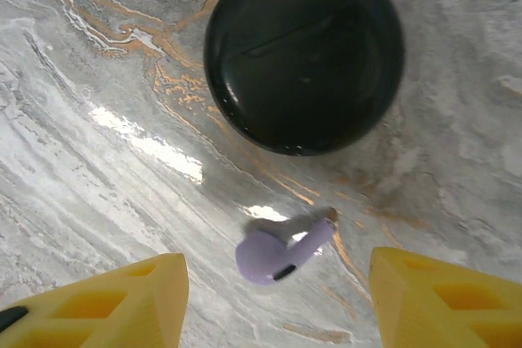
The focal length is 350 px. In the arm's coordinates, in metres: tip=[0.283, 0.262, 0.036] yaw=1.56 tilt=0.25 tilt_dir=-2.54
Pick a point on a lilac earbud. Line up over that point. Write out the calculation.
Lilac earbud: at (265, 260)
Spot straight below the gripper: (286, 225)
Gap right in the image ≈ -0.006 m
Gap up in the image ≈ -0.011 m
Image right, in the arm's axes = (cos(yaw), sin(yaw)) = (cos(1.56), sin(1.56)) = (0.011, 1.000)
Image up, in the arm's axes = (-sin(yaw), cos(yaw)) = (-1.000, 0.011)
Move = gap right × image right + gap up × image up = -0.006 × (0.011, 1.000) + (-0.011) × (-1.000, 0.011) = (0.011, -0.006) m
Target = tip + move = (0.283, 0.262) + (0.011, -0.006) = (0.294, 0.256) m
Distance to move = √(0.011² + (-0.006)²) = 0.013 m
Lined up to begin with (within 0.02 m)? 0.013 < 0.02, so yes
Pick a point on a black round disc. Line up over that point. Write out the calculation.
Black round disc: at (303, 56)
Spot straight below the gripper: (286, 225)
Gap right in the image ≈ 0.007 m
Gap up in the image ≈ 0.054 m
Image right, in the arm's axes = (cos(yaw), sin(yaw)) = (cos(1.56), sin(1.56)) = (0.011, 1.000)
Image up, in the arm's axes = (-sin(yaw), cos(yaw)) = (-1.000, 0.011)
Move = gap right × image right + gap up × image up = 0.007 × (0.011, 1.000) + 0.054 × (-1.000, 0.011) = (-0.054, 0.008) m
Target = tip + move = (0.283, 0.262) + (-0.054, 0.008) = (0.229, 0.270) m
Distance to move = √((-0.054)² + 0.008²) = 0.055 m
Lined up to begin with (within 0.02 m)? 0.055 ≥ 0.02, so no
